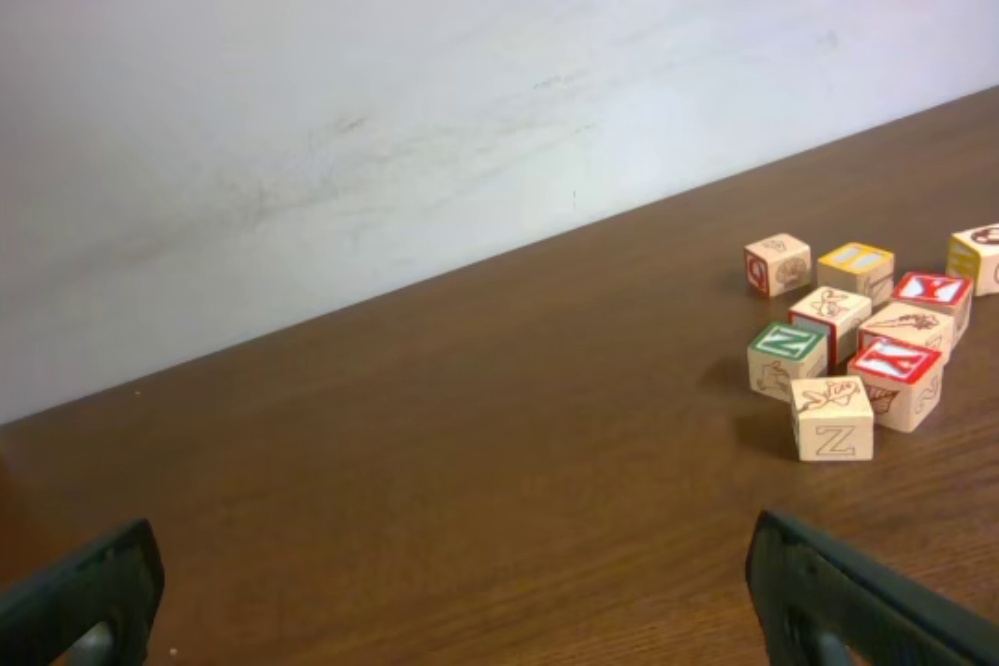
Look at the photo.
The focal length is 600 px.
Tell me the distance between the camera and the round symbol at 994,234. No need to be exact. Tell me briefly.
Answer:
348 mm.
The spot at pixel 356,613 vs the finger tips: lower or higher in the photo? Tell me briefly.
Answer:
The spot at pixel 356,613 is lower in the photo.
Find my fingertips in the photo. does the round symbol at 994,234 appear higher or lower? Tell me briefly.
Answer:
In the photo, the round symbol at 994,234 appears higher than the fingertips.
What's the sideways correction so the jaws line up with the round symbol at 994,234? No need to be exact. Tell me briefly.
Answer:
For the round symbol at 994,234: 313 mm to the right.
